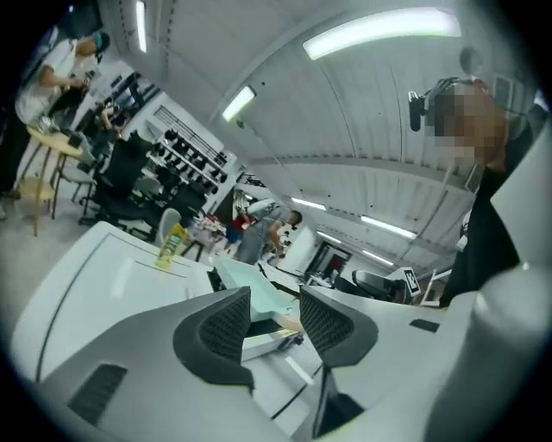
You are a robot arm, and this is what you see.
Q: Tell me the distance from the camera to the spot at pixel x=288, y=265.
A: 4.88 m
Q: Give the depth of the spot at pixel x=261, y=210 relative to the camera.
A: 1.73 m
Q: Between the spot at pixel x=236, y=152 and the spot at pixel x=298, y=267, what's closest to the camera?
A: the spot at pixel x=236, y=152
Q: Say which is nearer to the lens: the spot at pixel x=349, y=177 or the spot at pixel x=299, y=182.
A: the spot at pixel x=349, y=177
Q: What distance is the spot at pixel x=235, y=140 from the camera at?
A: 3.58 m
